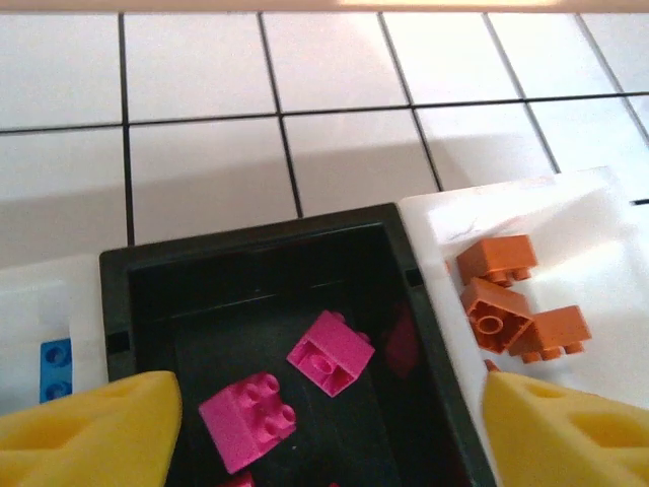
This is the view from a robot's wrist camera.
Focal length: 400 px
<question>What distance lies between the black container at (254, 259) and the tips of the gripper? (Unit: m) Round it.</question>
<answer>The gap is 0.08m.</answer>
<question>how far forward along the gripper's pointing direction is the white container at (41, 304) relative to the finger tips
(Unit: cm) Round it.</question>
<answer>About 5cm.</answer>
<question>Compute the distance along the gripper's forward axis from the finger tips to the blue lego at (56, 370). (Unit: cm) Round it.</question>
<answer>The blue lego at (56, 370) is 7cm ahead.</answer>
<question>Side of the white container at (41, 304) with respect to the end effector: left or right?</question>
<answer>Left, that's it.</answer>
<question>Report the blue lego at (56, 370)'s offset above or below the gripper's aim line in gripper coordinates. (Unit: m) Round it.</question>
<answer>You'd move 0.06m down.</answer>
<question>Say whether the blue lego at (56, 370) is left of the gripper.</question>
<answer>yes</answer>
